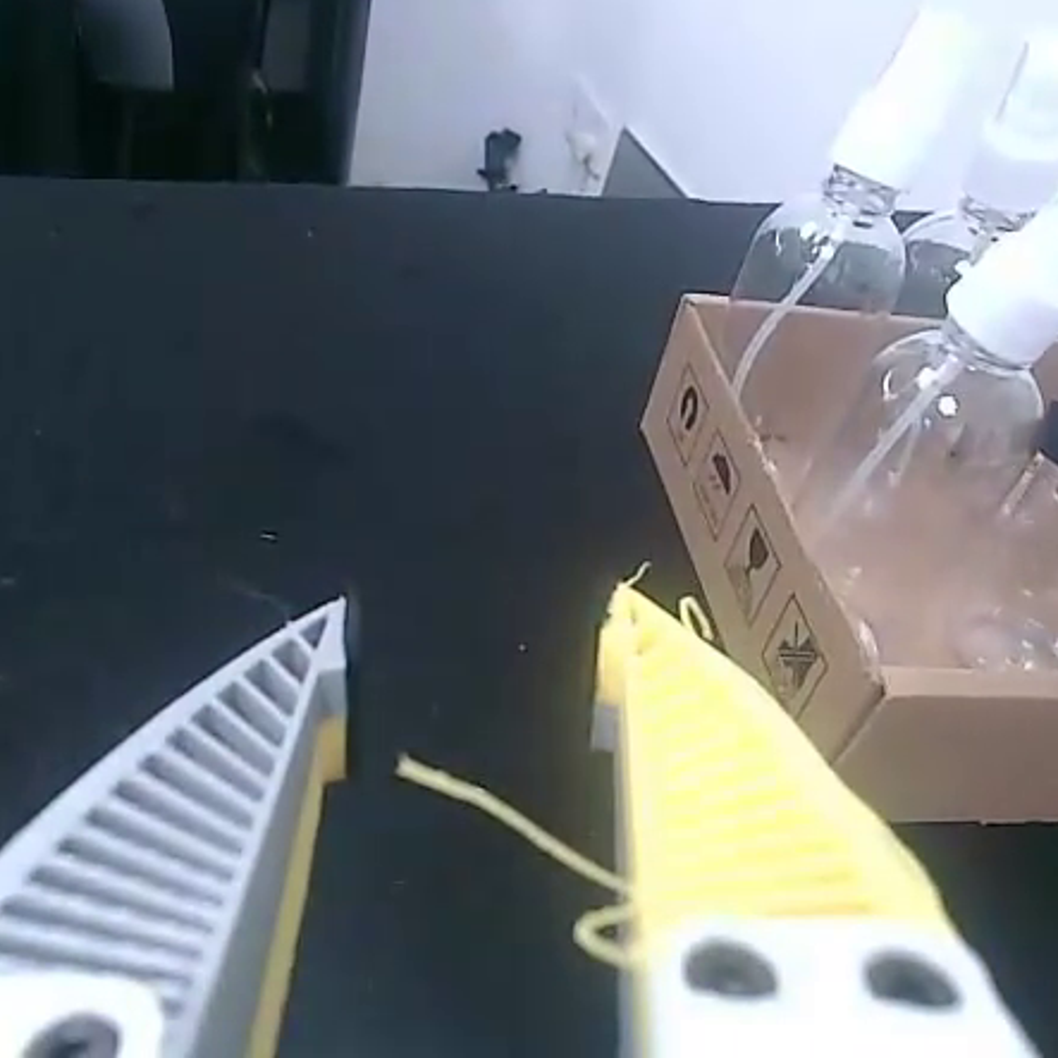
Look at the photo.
width of the cap at (899, 115) (metres): 0.02
real distance the bottle at (1030, 137) to the thin white tube at (813, 271) (metres): 0.06
camera-to-bottle at (1030, 137) distance (metres): 0.26
